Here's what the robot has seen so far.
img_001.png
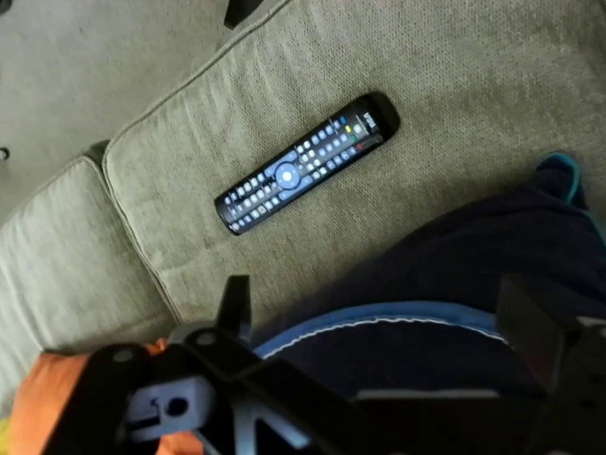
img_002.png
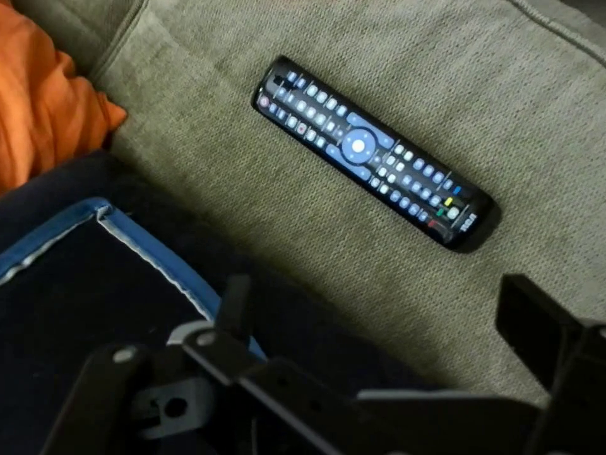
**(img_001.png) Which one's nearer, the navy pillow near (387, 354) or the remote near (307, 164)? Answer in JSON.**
{"answer": "navy pillow"}

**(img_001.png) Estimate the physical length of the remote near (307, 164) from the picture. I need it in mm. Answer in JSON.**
{"answer_mm": 209}

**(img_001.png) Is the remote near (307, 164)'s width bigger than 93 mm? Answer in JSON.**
{"answer": false}

